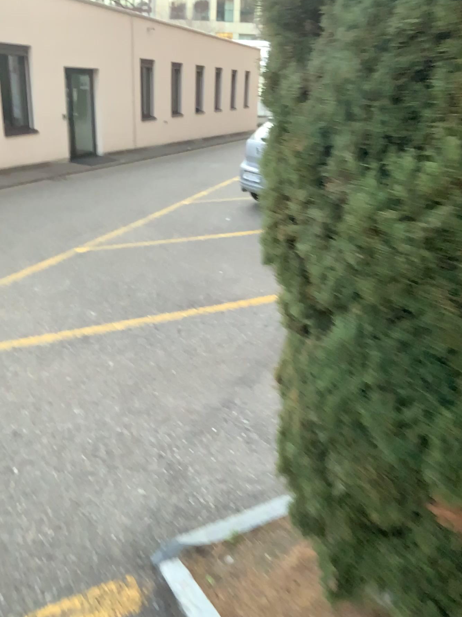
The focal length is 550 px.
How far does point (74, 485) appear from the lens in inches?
91.8

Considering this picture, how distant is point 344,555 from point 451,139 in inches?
40.5

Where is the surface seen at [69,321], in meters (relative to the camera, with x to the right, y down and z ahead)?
(-1.19, 0.09, 4.08)

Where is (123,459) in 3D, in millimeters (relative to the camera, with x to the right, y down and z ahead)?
(-480, 674, 2508)

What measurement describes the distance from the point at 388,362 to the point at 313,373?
0.68 feet

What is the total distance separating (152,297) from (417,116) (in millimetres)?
3791

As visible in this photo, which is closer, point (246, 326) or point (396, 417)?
point (396, 417)

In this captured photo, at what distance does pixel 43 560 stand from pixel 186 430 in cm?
95

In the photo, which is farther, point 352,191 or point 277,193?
point 277,193

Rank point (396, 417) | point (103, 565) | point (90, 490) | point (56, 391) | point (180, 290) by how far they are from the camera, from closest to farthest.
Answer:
1. point (396, 417)
2. point (103, 565)
3. point (90, 490)
4. point (56, 391)
5. point (180, 290)

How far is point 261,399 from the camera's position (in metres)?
3.05

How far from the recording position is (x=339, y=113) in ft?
3.20

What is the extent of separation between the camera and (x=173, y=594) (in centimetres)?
173

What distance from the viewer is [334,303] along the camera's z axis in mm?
1160

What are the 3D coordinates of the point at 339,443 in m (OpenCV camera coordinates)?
(0.24, 0.29, 1.22)

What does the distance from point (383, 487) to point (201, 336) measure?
9.02 feet

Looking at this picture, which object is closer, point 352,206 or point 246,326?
point 352,206

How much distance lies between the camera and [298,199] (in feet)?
3.64

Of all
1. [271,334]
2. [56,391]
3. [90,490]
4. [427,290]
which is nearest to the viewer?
[427,290]

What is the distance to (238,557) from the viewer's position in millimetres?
1857

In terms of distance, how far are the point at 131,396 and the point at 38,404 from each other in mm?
491

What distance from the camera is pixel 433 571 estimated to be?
1.22 m

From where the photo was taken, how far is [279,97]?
121 cm
